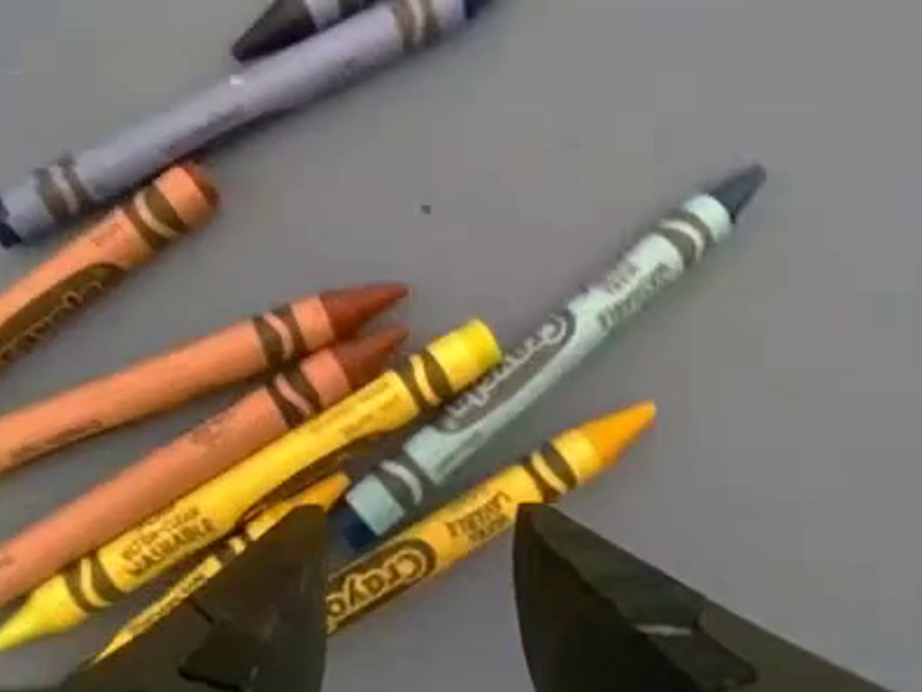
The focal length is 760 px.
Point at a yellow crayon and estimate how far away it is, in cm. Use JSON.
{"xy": [410, 387], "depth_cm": 12.0}
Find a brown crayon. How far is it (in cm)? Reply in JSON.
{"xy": [173, 206], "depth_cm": 11.7}
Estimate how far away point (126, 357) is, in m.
0.12
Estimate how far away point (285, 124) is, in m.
0.12
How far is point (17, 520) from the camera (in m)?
0.12
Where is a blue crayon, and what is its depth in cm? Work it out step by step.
Location: (385, 499)
Edge pixels: (343, 535), (758, 168)
Apparent span = √((758 - 343)² + (535 - 168)²) = 554 px
Real span ≈ 9.2 cm
Distance = focal length · real span / apparent span = 760 · 9.2 / 554 = 12.6 cm
